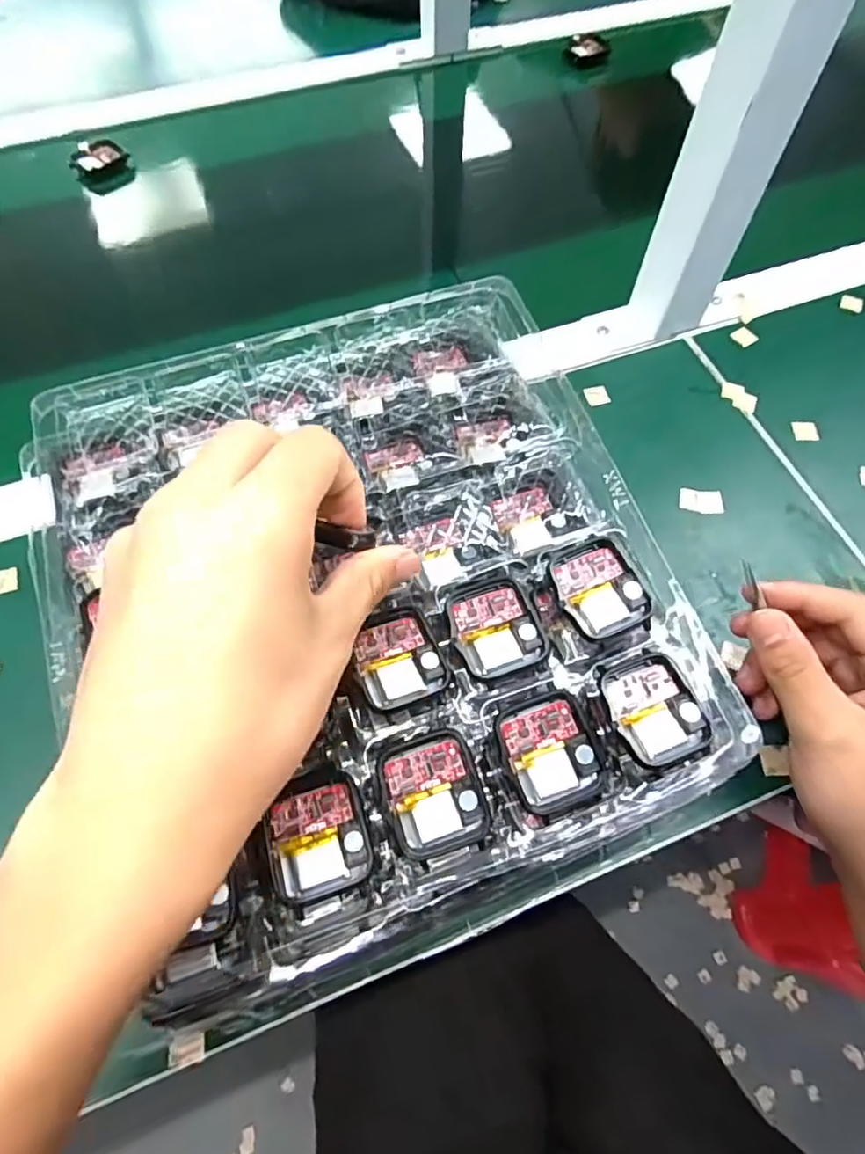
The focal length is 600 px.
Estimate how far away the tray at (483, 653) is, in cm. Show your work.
Opposite edges: (286, 328), (475, 936)
Real span: about 29.8 cm
Span in pixels = sqrt((475 - 286)^2 + (936 - 328)^2) = 637 px
Depth = focal length * real span / span in pixels = 600 * 29.8 / 637 = 28.1 cm
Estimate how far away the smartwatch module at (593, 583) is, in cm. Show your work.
Opposite edges: (574, 547), (623, 633)
Real span: about 4.4 cm
Span in pixels = sqrt((623 - 574)^2 + (633 - 547)^2) = 99 px
Depth = focal length * real span / span in pixels = 600 * 4.4 / 99 = 26.7 cm
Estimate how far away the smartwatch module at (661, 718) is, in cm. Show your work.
Opposite edges: (625, 664), (685, 759)
Real span: about 4.7 cm
Span in pixels = sqrt((685 - 625)^2 + (759 - 664)^2) = 112 px
Depth = focal length * real span / span in pixels = 600 * 4.7 / 112 = 25.2 cm
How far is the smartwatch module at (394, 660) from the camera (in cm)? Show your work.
Opposite edges: (375, 615), (415, 703)
Real span: about 4.1 cm
Span in pixels = sqrt((415 - 375)^2 + (703 - 615)^2) = 97 px
Depth = focal length * real span / span in pixels = 600 * 4.1 / 97 = 25.4 cm
